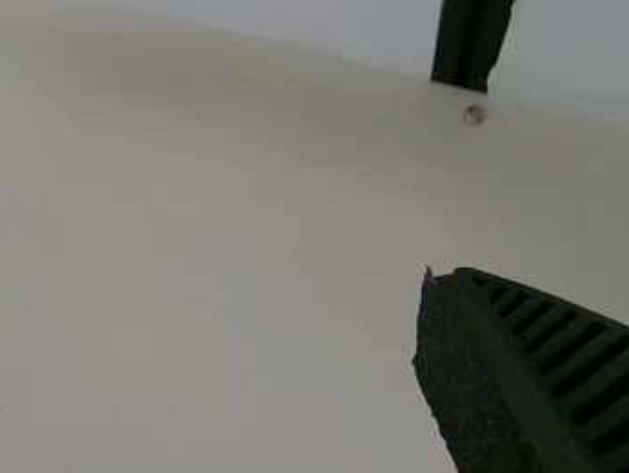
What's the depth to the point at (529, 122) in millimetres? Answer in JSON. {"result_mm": 507}
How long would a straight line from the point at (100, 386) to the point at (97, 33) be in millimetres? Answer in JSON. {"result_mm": 283}
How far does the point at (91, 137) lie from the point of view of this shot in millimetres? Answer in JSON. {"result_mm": 520}
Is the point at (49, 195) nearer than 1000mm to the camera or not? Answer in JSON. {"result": true}
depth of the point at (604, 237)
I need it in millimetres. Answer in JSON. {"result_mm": 474}
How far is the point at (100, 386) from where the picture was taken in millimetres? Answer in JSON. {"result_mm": 450}
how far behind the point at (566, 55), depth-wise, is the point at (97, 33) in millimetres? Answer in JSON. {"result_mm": 98}
